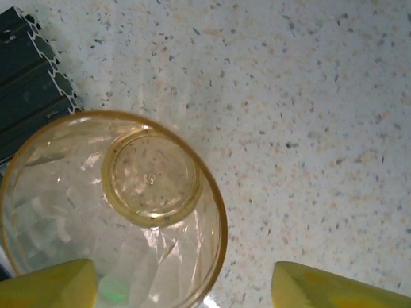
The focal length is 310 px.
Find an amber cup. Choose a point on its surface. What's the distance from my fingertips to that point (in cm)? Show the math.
Where the fingertips would meet: pixel (182, 277), depth ≈ 9.3 cm
Amber cup: pixel (112, 220), depth ≈ 17.6 cm
Ahead = object depth - fingertip depth = 17.6 - 9.3 = 8.3 cm
Right of the fingertips ≈ -3.9 cm
Down from the fingertips ≈ -0.2 cm
Distance = √(ahead² + right² + down²) = √(8.3² + (-3.9)² + (-0.2)²) = 9.2 cm
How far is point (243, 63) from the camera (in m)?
0.155
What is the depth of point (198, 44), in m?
0.156
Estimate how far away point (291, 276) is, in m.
0.079
